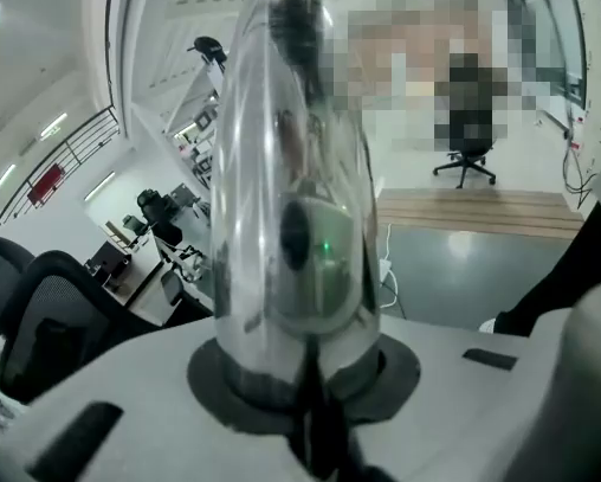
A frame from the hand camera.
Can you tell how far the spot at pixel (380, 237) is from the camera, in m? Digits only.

1.181

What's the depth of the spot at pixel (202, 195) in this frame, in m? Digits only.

2.761

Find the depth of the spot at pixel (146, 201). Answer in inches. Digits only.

73.0

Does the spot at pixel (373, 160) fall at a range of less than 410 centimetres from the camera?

Yes.

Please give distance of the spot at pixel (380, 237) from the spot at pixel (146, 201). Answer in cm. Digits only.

269.6

